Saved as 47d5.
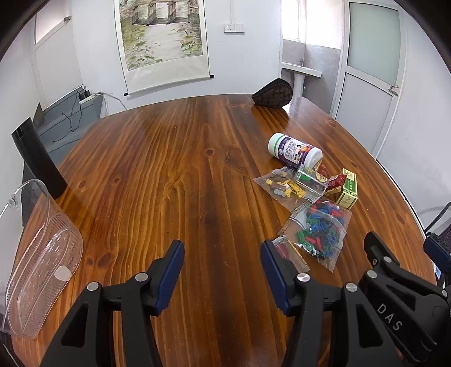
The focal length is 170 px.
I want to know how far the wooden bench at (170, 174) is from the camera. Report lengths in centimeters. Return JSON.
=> {"answer_cm": 30.9}
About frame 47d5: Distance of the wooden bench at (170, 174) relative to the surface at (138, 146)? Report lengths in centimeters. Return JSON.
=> {"answer_cm": 16.1}
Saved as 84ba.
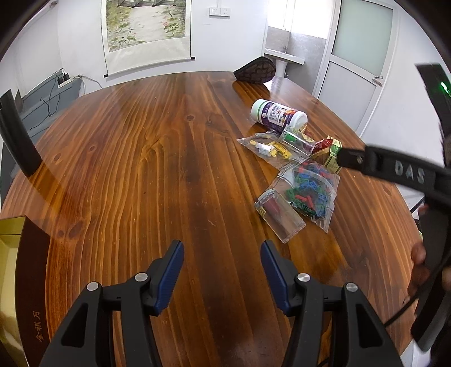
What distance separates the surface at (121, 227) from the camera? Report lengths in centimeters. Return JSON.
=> {"answer_cm": 17.2}
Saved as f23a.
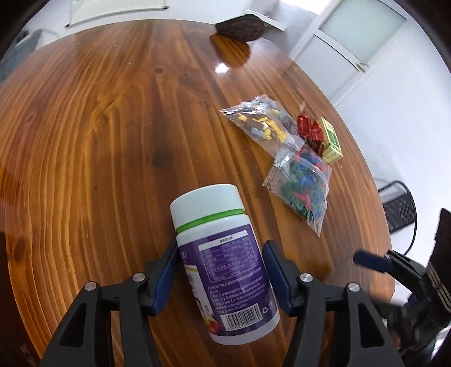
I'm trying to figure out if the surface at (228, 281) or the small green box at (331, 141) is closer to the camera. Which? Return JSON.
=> {"answer": "surface at (228, 281)"}
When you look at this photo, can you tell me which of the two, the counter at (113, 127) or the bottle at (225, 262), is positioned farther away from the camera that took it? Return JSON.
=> {"answer": "counter"}
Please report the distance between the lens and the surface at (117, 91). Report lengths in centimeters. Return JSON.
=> {"answer_cm": 15.5}
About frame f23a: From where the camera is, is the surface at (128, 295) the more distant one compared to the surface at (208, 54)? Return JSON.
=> {"answer": false}
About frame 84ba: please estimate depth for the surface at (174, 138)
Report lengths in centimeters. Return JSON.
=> {"answer_cm": 26.9}
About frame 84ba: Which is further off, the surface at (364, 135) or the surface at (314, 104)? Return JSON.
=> {"answer": "surface at (364, 135)"}
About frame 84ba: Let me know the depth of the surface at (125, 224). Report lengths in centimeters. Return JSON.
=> {"answer_cm": 17.4}
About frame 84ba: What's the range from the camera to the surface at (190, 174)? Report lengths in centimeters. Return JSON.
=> {"answer_cm": 22.2}
